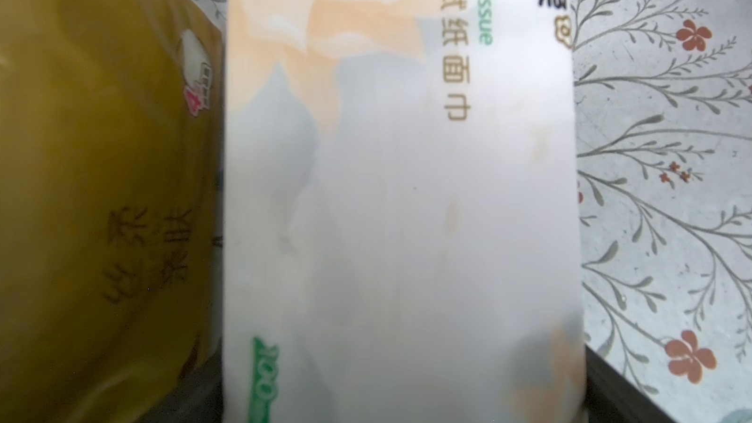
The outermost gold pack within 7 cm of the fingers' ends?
no

